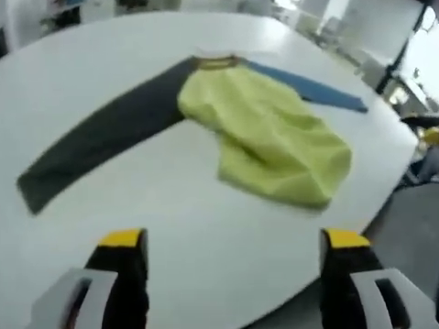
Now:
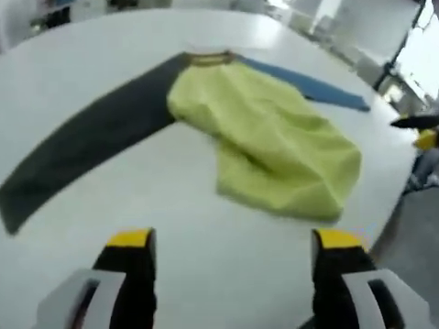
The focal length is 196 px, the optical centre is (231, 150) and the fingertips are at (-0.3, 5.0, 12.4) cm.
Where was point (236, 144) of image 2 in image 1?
[237, 139]
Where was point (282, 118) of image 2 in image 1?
[281, 118]
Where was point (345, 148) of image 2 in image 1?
[335, 145]
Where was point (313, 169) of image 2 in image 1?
[303, 163]
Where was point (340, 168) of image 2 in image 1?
[330, 163]
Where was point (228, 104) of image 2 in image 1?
[231, 105]
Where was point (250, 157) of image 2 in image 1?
[249, 150]
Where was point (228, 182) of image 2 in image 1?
[228, 172]
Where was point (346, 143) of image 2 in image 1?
[337, 141]
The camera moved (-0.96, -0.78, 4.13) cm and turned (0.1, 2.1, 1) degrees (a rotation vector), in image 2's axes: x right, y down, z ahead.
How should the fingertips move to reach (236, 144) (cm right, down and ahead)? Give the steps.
Match in image 1: (237, 139)
Lens distortion: small
Without the rotation = (237, 139) rotated by (-0.1, -2.1, -1) degrees = (230, 139)
Disparity in x = 230 - 236 = -6 px, too small to triangulate
Depth ~ 25.7 cm
Right of the camera = (x - centre x) * depth / focal length = (236 - 231) * 25.7 / 196 = 0.7 cm
Down from the camera = (y - centre y) * depth / focal length = (144 - 150) * 25.7 / 196 = -0.8 cm
Offset = (right, down, depth) - fingertips = (0.7, -0.8, 25.7) - (-0.3, 5.0, 12.4) = (1.0, -5.8, 13.3) cm
Between the fingers? no
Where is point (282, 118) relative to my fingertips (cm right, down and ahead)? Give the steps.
Match in image 1: (281, 118)
Lens distortion: small
Without the rotation = (281, 118) rotated by (-0.1, -2.1, -1) degrees = (273, 118)
Disparity in x = 273 - 282 = -9 px, too small to triangulate
Depth ~ 33.6 cm
Right of the camera ~ 9.1 cm
Down from the camera ~ -5.6 cm
Offset = (right, down, depth) - fingertips = (9.1, -5.6, 33.6) - (-0.3, 5.0, 12.4) = (9.4, -10.6, 21.2) cm
Between the fingers? no
